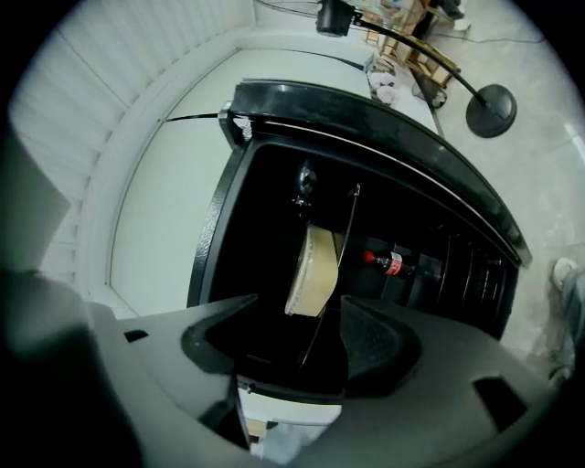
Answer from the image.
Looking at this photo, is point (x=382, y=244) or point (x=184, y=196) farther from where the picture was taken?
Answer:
Point (x=184, y=196)
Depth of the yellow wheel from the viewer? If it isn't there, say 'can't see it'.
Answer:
can't see it
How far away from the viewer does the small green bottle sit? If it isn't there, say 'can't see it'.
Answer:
can't see it
